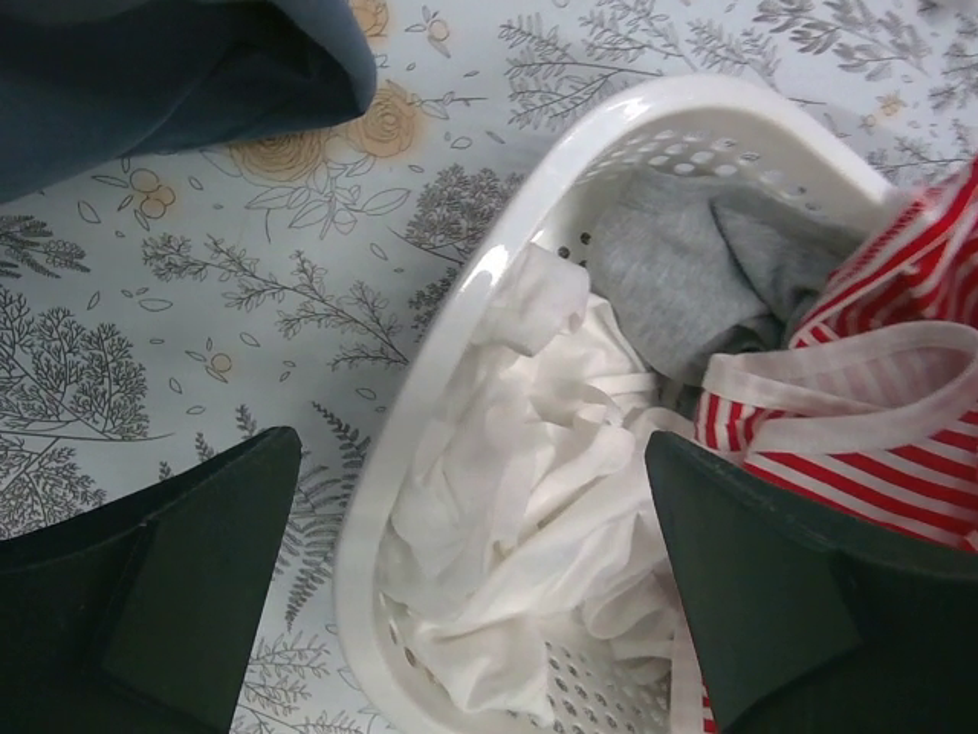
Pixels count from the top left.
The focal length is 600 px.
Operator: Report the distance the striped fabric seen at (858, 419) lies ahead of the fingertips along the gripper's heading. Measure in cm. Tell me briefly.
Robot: 3.7 cm.
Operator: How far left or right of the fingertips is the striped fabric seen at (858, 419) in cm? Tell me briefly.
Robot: Probably 13.2 cm right.
